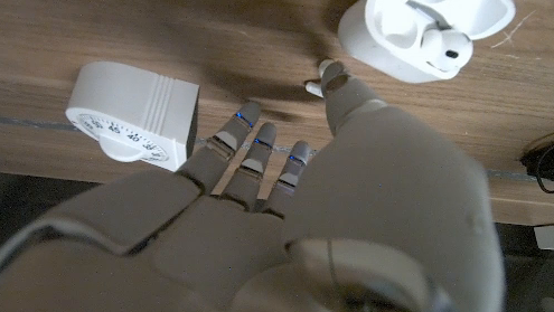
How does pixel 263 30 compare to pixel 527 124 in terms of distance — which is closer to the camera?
pixel 263 30

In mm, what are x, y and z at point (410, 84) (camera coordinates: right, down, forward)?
(90, -45, 164)

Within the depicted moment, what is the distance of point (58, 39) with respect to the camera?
0.163 meters

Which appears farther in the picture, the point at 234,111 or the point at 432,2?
the point at 234,111

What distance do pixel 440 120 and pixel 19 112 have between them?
1.289 feet

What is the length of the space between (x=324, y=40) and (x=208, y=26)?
0.064 metres

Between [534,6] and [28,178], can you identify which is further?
[28,178]

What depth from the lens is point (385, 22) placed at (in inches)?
4.10

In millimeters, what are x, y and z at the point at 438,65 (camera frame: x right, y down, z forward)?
(74, -39, 111)

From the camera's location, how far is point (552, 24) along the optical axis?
0.377 ft

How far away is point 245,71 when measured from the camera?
0.169 metres

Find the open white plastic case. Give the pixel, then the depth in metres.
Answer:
[426,18], 0.106 metres

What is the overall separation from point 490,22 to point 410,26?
1.32 inches

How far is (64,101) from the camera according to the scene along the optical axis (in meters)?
0.231

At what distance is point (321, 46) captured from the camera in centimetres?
14.3

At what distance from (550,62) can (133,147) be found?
27.1 centimetres

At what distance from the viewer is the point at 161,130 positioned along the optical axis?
0.173 metres

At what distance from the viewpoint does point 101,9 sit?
13.8 cm
